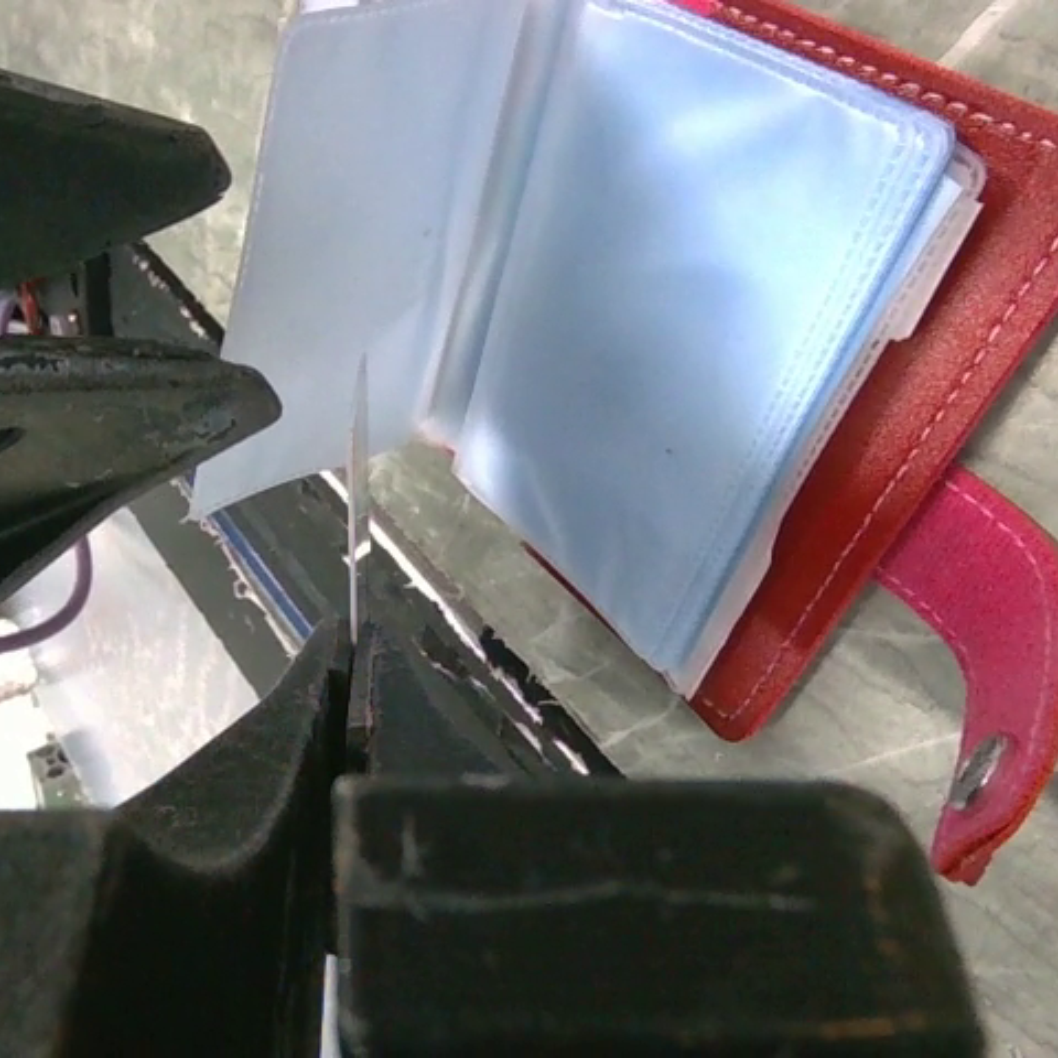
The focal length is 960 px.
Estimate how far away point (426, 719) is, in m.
0.10
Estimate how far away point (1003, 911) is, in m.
0.14
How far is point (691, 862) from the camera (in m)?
0.03
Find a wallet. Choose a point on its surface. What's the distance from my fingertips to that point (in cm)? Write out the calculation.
Where the fingertips would meet: at (363, 645), depth ≈ 14.9 cm
Wallet: at (620, 208), depth ≈ 14.4 cm
Ahead = object depth - fingertip depth = 14.4 - 14.9 = -0.5 cm
Right of the fingertips ≈ 3.9 cm
Down from the fingertips ≈ -6.6 cm
Distance = √(ahead² + right² + down²) = √((-0.5)² + 3.9² + (-6.6)²) = 7.7 cm
